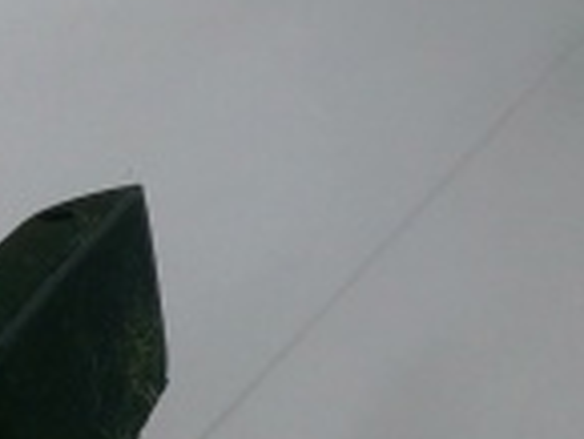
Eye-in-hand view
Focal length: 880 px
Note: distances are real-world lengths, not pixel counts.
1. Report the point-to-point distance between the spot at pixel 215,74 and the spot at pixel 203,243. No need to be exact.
9 cm
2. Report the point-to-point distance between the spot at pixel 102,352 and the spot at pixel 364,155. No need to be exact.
22 cm
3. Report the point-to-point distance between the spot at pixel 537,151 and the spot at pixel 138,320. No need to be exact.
23 cm
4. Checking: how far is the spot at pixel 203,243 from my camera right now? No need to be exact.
28 cm
